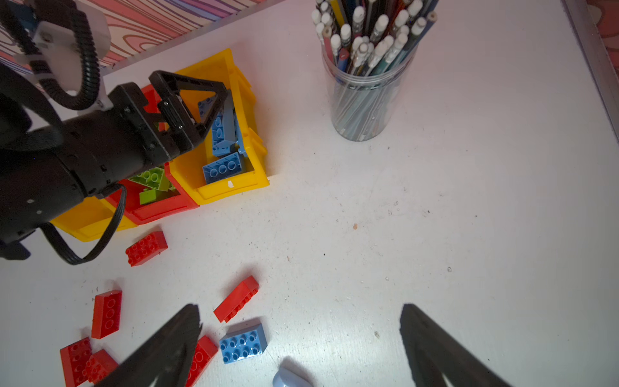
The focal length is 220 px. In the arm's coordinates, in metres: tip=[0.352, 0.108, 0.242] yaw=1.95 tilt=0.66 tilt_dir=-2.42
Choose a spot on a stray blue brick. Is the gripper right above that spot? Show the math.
Stray blue brick: at (241, 344)
Going straight down, the gripper lands at: (334, 253)
Offset right in the picture ≈ -0.131 m
Offset up in the picture ≈ -0.119 m
Picture right, in the arm's axes = (cos(yaw), sin(yaw)) = (cos(1.95), sin(1.95)) = (-0.370, 0.929)
Picture up, in the arm's axes = (-sin(yaw), cos(yaw)) = (-0.929, -0.370)
Move = offset right × picture right + offset up × picture up = -0.131 × (-0.370, 0.929) + (-0.119) × (-0.929, -0.370) = (0.159, -0.078) m
Target = tip + move = (0.352, 0.108) + (0.159, -0.078) = (0.511, 0.030) m
Distance to move = √(0.159² + (-0.078)²) = 0.177 m
Lined up (within 0.02 m)? 0.177 ≥ 0.02, so no
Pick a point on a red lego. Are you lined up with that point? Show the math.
Red lego: at (243, 292)
Going straight down, the gripper lands at: (334, 253)
Offset right in the picture ≈ -0.126 m
Offset up in the picture ≈ -0.050 m
Picture right, in the arm's axes = (cos(yaw), sin(yaw)) = (cos(1.95), sin(1.95)) = (-0.370, 0.929)
Picture up, in the arm's axes = (-sin(yaw), cos(yaw)) = (-0.929, -0.370)
Move = offset right × picture right + offset up × picture up = -0.126 × (-0.370, 0.929) + (-0.050) × (-0.929, -0.370) = (0.093, -0.099) m
Target = tip + move = (0.352, 0.108) + (0.093, -0.099) = (0.445, 0.009) m
Distance to move = √(0.093² + (-0.099)²) = 0.136 m
Lined up (within 0.02 m)? 0.136 ≥ 0.02, so no
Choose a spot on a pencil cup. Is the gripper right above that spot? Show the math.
Pencil cup: at (362, 97)
Going straight down, the gripper lands at: (334, 253)
Offset right in the picture ≈ 0.041 m
Offset up in the picture ≈ 0.156 m
Picture right, in the arm's axes = (cos(yaw), sin(yaw)) = (cos(1.95), sin(1.95)) = (-0.370, 0.929)
Picture up, in the arm's axes = (-sin(yaw), cos(yaw)) = (-0.929, -0.370)
Move = offset right × picture right + offset up × picture up = 0.041 × (-0.370, 0.929) + 0.156 × (-0.929, -0.370) = (-0.160, -0.020) m
Target = tip + move = (0.352, 0.108) + (-0.160, -0.020) = (0.192, 0.088) m
Distance to move = √((-0.160)² + (-0.020)²) = 0.161 m
Lined up (within 0.02 m)? 0.161 ≥ 0.02, so no
